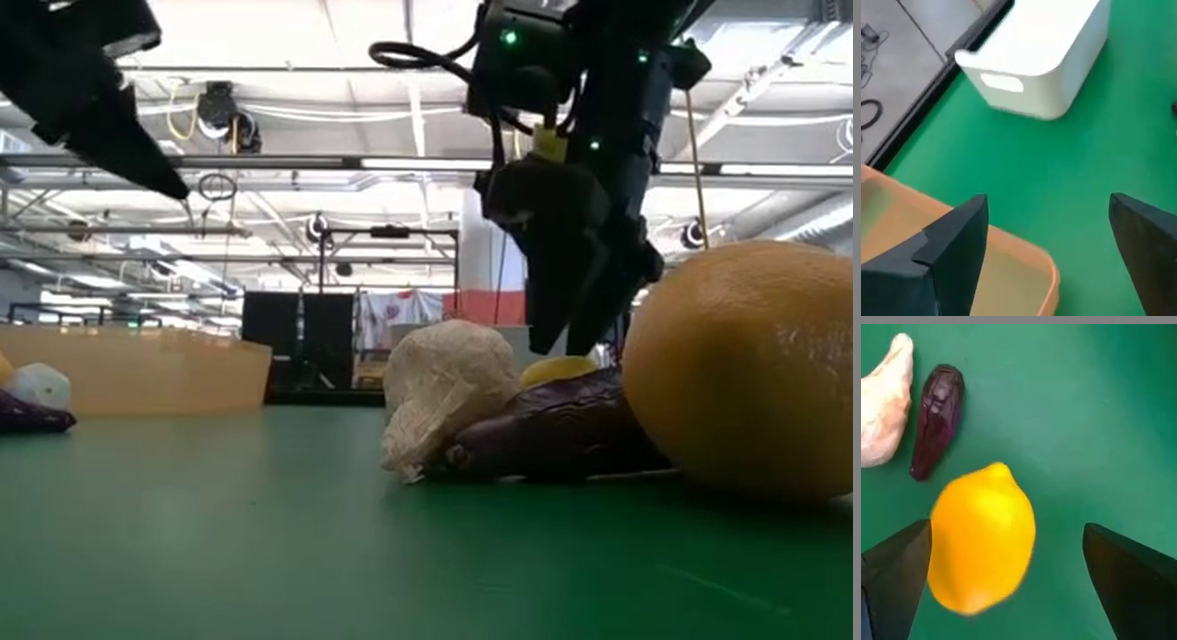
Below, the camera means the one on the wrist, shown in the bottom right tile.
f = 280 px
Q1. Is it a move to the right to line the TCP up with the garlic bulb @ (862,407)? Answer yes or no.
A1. no

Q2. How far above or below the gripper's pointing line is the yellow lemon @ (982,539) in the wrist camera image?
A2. down 0.4 centimeters

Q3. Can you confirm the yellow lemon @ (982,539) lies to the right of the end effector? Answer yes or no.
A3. no

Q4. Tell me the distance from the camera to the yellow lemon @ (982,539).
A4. about 11.1 centimeters

